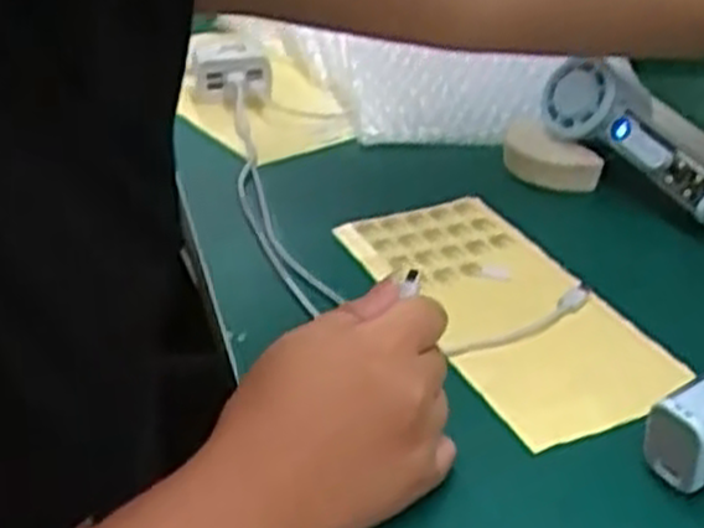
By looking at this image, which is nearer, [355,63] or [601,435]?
[601,435]

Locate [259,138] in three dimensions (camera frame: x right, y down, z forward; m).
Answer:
(-0.067, -0.092, 0.723)

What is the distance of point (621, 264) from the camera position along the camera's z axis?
0.663m

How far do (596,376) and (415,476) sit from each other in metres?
0.138

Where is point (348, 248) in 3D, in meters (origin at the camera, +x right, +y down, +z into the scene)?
(-0.002, -0.009, 0.581)

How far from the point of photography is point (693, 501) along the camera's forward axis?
16.41 inches

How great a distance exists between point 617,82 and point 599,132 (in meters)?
0.034

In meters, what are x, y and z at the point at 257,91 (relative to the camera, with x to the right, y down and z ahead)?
(-0.073, -0.133, 0.762)

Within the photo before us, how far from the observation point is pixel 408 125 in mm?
711

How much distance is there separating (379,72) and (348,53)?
0.027 m

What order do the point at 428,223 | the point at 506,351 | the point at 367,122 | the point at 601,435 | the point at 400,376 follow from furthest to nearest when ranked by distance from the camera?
the point at 367,122, the point at 428,223, the point at 506,351, the point at 601,435, the point at 400,376

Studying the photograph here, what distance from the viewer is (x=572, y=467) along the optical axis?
1.406 ft

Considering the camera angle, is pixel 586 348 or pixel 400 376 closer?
pixel 400 376

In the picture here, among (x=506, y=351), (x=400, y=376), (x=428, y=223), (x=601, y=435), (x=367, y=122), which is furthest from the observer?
(x=367, y=122)

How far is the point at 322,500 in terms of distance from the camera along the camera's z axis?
36.4 cm

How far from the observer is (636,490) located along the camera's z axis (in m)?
0.418

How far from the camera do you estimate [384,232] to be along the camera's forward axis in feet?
1.974

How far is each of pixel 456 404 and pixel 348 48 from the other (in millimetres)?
373

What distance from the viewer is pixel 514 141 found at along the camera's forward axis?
27.62 inches

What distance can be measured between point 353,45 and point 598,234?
0.760ft

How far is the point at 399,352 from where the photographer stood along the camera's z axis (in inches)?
15.19

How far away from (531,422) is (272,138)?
0.346 meters

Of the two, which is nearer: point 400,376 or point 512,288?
point 400,376
